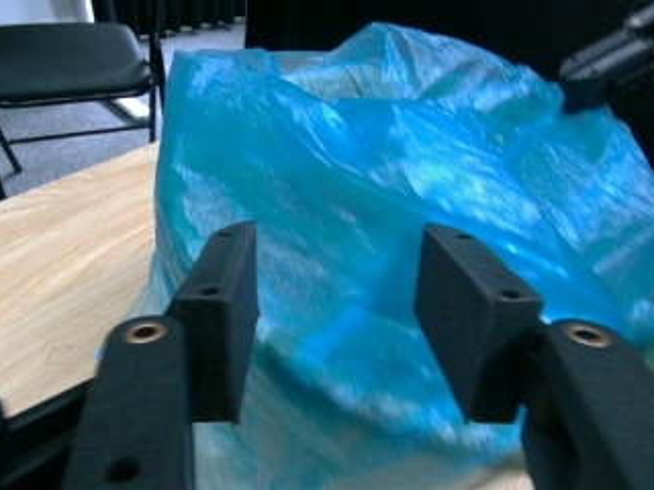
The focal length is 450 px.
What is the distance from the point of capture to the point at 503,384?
0.077m

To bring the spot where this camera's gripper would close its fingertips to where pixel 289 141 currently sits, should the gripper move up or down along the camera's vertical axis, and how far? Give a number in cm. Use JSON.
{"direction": "up", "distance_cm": 4.3}

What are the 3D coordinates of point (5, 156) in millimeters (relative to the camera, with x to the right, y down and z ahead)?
(-1054, -292, 1379)

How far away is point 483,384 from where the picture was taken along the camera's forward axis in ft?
0.254

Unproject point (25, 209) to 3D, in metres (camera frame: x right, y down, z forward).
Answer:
(-0.290, -0.035, 0.407)

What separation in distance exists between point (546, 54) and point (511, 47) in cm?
8.8

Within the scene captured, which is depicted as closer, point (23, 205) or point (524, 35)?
point (23, 205)

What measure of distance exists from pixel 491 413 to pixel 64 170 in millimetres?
1605

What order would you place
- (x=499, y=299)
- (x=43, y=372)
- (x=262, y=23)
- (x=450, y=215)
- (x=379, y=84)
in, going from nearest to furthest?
(x=499, y=299) → (x=450, y=215) → (x=379, y=84) → (x=43, y=372) → (x=262, y=23)

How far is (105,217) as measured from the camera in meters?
0.417

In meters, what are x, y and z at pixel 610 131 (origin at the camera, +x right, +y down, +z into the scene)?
(0.134, -0.054, 0.218)

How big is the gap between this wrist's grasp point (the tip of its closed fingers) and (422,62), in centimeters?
14.5

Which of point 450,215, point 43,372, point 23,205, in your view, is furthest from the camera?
point 23,205

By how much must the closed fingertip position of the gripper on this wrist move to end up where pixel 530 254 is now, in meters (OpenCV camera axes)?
(0.057, -0.005, 0.020)

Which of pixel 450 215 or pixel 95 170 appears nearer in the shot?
pixel 450 215

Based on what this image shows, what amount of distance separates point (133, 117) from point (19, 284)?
144.9cm

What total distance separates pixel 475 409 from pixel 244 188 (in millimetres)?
100

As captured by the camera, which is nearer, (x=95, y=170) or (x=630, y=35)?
(x=630, y=35)

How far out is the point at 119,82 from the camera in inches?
39.19

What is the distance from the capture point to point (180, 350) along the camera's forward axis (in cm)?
6.3

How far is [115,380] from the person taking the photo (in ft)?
0.185

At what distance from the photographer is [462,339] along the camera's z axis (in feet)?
0.273

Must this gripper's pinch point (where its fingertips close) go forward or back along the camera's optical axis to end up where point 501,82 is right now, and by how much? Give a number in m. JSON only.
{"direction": "forward", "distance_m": 0.107}

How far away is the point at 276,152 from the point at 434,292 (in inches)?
3.10

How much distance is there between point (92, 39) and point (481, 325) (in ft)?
4.350

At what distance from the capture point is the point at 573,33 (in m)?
1.068

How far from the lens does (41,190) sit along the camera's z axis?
43.0cm
